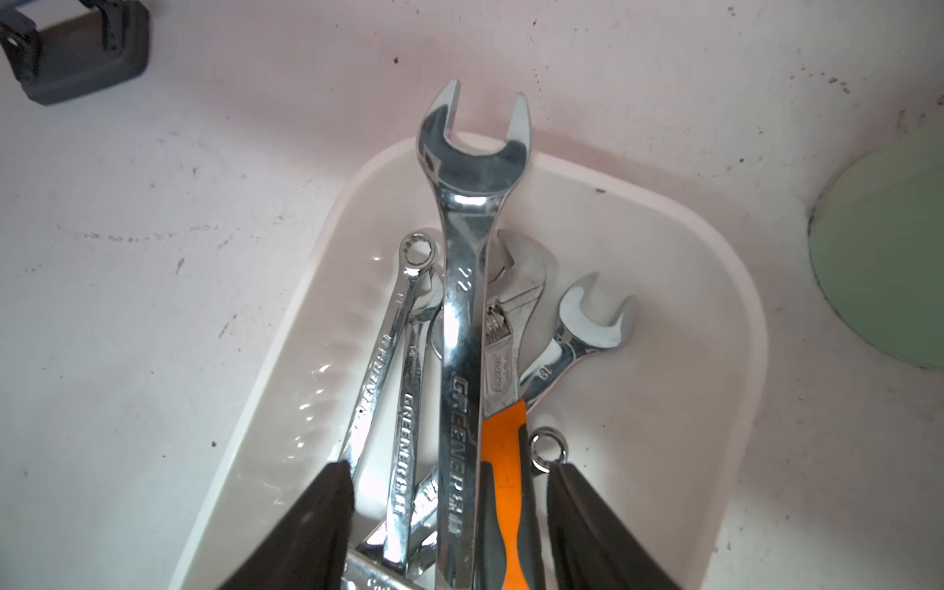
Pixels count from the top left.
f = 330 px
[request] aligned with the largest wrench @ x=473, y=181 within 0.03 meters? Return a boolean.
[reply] False
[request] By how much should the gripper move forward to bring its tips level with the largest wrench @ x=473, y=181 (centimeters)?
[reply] 7.6 centimeters
